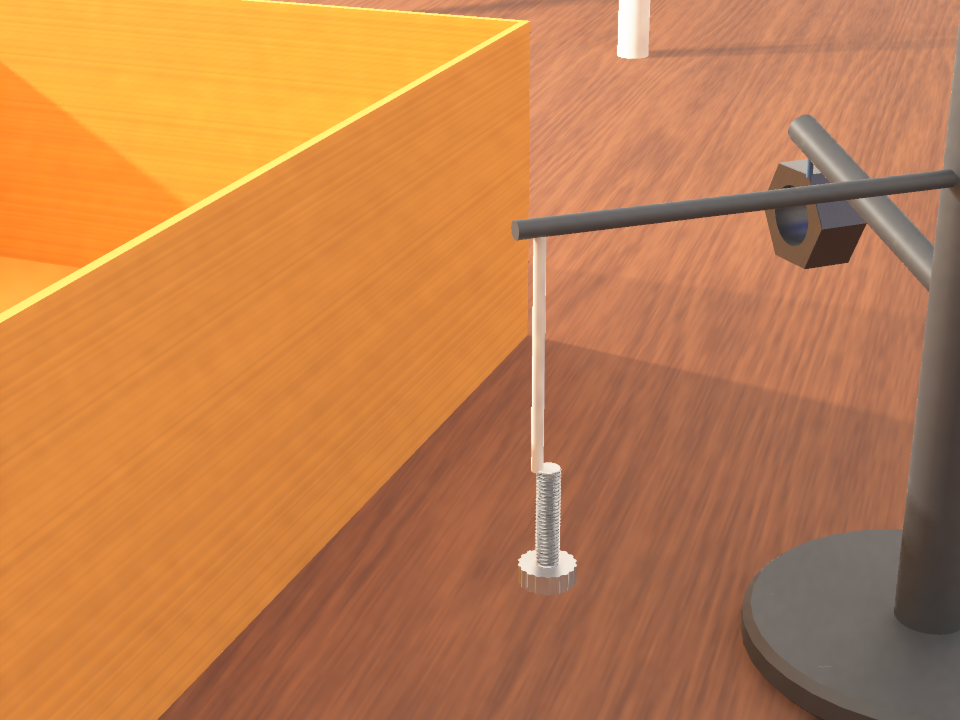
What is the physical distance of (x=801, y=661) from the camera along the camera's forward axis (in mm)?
585

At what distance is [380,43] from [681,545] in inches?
12.86

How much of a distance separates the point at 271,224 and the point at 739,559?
23.5cm

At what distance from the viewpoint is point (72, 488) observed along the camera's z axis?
20.00 inches

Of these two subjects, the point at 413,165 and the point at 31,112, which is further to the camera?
the point at 31,112

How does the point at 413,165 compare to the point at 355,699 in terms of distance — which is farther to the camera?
the point at 413,165

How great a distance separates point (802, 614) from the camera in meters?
0.613

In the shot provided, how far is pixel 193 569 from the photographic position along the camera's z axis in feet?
1.926

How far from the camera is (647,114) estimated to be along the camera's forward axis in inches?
52.01

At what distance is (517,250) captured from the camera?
864 millimetres

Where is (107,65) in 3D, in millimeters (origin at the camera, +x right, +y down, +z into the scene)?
(-208, -165, 930)

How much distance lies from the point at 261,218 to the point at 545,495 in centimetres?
15.4

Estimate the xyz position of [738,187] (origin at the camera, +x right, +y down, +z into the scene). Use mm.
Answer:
(178, -119, 1143)

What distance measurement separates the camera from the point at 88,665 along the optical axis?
20.91 inches

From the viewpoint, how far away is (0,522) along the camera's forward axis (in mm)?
476

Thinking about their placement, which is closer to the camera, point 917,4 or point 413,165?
point 413,165

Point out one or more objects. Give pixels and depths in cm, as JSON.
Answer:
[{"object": "nut", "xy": [812, 224], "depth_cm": 64.8}]

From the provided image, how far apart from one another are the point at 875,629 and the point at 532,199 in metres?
0.566
